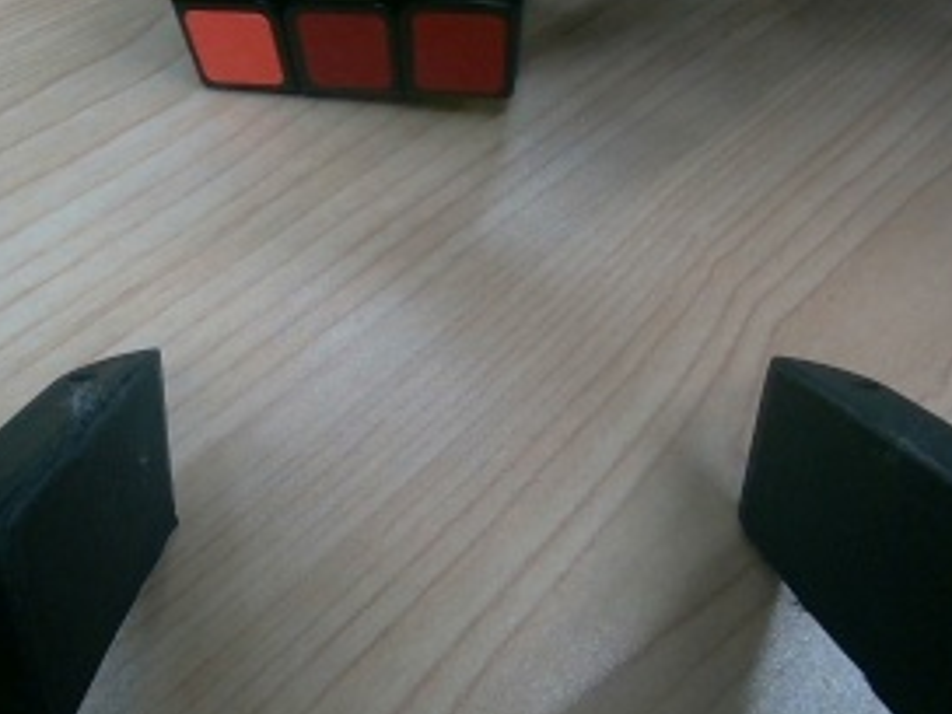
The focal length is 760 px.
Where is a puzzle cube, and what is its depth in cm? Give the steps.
Pixel: (344, 19)
Edges: (183, 26), (516, 26)
Span in pixels = 516 - 183 = 333 px
Real span ≈ 5.4 cm
Distance = focal length * real span / span in pixels = 760 * 5.4 / 333 = 12.3 cm
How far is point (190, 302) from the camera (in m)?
0.12
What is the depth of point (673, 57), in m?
0.14
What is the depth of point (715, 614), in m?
0.10
